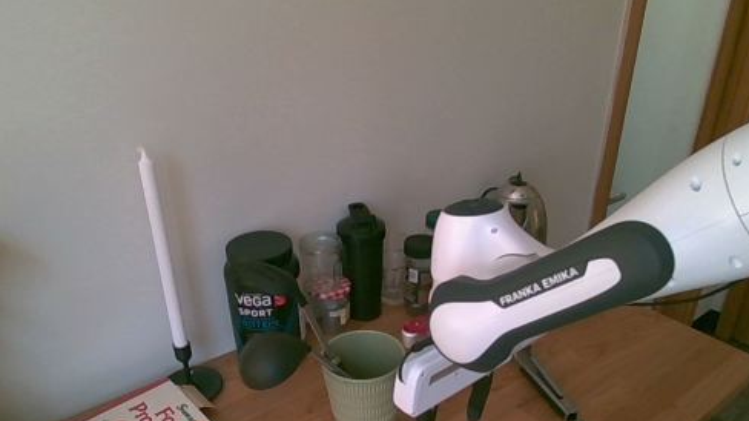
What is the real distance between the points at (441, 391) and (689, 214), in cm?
39.4
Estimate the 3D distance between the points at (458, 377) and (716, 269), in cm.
37.6
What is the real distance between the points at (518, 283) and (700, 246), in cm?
14.6
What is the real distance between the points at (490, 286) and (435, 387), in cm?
23.3
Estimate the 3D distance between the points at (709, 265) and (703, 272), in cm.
0.8
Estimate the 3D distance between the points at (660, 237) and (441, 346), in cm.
23.5
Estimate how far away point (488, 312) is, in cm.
56.5
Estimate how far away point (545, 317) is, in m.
0.529
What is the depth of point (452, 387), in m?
0.780
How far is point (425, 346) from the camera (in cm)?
73.3
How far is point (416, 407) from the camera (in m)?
0.748
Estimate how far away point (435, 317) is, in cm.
61.1
